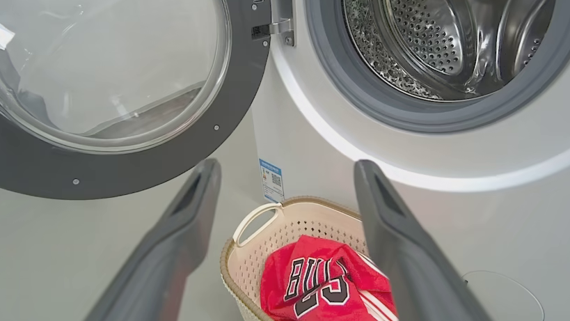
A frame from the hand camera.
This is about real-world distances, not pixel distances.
<question>Based on this photo, what's the distance between the spot at pixel (21, 120) and the spot at pixel (253, 69)?</question>
<answer>about 27.3 cm</answer>
<question>I need to know: is the spot at pixel (88, 211) nearer the camera than the spot at pixel (9, 175) is? Reply YES or NO.</question>
<answer>NO</answer>
<question>Which has more distance from the camera: the spot at pixel (404, 142) or the spot at pixel (21, 120)?</question>
<answer>the spot at pixel (404, 142)</answer>
<question>What depth does the camera see the spot at pixel (253, 69) at?</question>
<answer>about 46.7 cm</answer>
<question>From this vantage point, how far off is the spot at pixel (460, 154)?</question>
<answer>about 41.1 cm</answer>
<question>How far from the spot at pixel (9, 175) is the spot at pixel (36, 246)?</question>
<answer>about 41.7 cm</answer>
<question>Estimate the distance between the camera and the spot at pixel (36, 246).</question>
<answer>about 68.1 cm</answer>
